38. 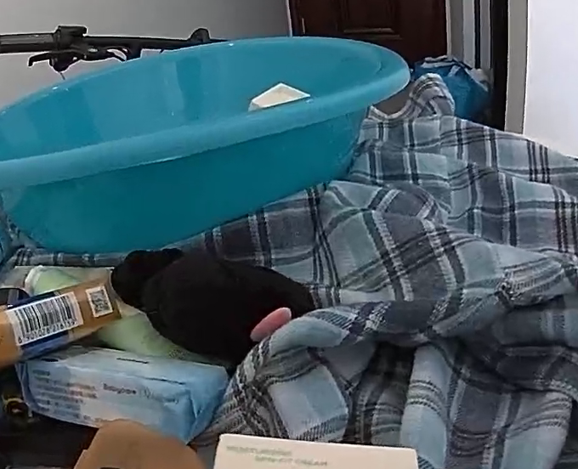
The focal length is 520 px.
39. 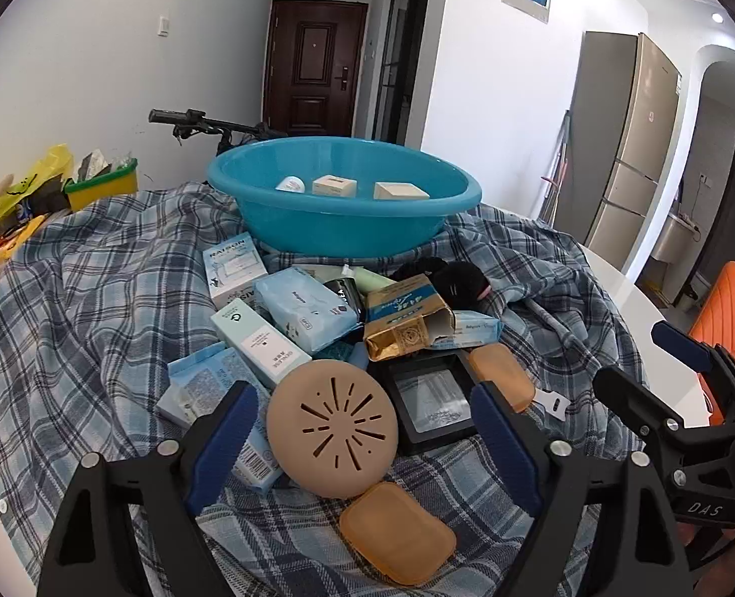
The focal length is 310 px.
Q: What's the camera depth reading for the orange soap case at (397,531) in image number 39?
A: Roughly 12.4 cm.
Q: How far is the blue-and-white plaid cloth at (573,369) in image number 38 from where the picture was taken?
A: Roughly 17.3 cm.
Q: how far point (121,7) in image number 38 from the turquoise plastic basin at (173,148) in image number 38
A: Roughly 168.0 cm.
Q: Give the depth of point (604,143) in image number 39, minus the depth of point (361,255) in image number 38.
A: 91.6 cm.
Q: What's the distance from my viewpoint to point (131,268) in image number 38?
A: Roughly 23.3 cm.
